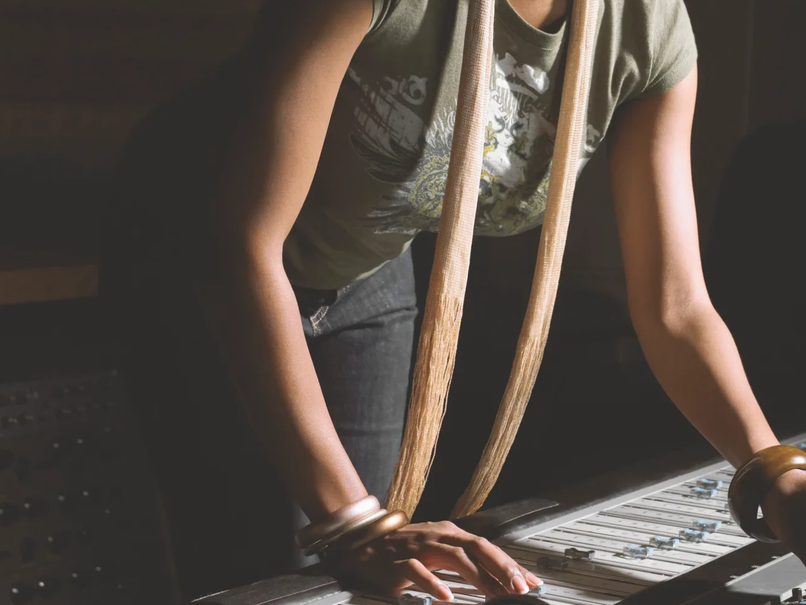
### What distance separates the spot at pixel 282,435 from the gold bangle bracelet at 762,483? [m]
The distance is about 0.43 m.

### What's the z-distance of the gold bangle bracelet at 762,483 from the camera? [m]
I'd estimate 1.79 m.

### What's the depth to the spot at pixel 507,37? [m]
Roughly 1.91 m from the viewpoint.

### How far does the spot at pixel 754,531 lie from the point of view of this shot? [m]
The depth is 1.79 m.

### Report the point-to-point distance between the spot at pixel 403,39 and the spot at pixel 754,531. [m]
Straight line: 0.54 m.

